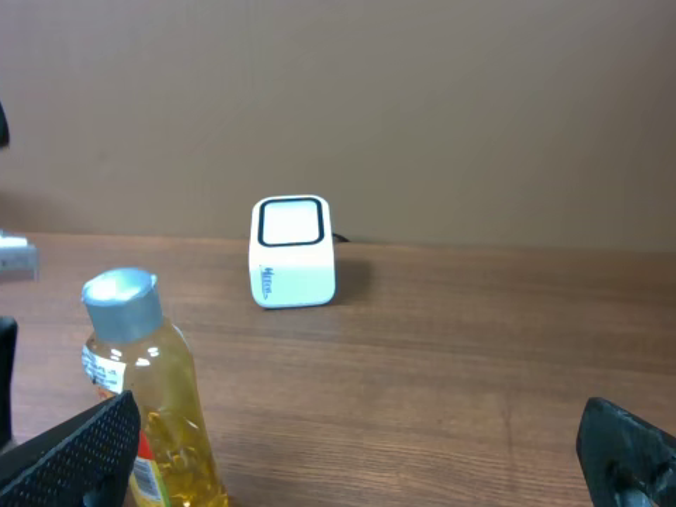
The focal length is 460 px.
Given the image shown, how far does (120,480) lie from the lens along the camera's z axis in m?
0.090

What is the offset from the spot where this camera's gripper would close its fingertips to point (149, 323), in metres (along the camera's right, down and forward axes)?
(-0.090, -0.003, 0.118)

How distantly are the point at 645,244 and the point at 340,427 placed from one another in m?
0.490

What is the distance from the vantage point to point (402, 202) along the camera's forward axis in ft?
2.012

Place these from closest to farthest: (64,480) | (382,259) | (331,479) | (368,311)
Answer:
(64,480), (331,479), (368,311), (382,259)

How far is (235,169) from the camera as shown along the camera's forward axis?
635 mm

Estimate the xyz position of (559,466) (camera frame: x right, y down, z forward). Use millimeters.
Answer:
(149, 143, 297)

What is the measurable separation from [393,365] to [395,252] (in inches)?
9.16

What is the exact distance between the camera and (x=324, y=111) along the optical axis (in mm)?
577

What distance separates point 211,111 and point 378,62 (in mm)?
226

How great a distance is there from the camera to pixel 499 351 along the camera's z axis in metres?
0.411

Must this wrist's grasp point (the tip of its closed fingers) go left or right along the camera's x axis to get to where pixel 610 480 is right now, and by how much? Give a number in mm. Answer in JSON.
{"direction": "right", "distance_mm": 46}

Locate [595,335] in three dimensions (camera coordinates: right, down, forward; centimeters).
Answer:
(24.6, 7.9, 42.3)

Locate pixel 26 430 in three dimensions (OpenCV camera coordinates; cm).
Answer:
(-23.6, 13.4, 35.4)

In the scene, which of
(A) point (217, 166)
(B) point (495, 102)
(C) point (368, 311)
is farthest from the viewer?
(A) point (217, 166)

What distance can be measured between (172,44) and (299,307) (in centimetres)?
36.6

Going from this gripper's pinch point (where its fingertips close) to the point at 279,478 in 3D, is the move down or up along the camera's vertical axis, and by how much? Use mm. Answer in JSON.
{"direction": "down", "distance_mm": 115}

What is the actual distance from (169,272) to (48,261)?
0.614 ft

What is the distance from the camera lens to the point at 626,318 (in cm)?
44.5

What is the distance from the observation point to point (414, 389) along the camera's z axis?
37.3 cm

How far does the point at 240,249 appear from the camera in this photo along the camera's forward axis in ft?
2.103

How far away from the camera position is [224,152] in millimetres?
627

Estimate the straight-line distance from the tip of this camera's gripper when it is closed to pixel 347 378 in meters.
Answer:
0.305

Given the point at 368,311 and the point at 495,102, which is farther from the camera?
the point at 495,102

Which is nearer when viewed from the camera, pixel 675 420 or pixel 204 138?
pixel 675 420

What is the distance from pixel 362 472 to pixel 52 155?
0.636 metres

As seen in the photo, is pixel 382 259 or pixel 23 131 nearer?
pixel 382 259
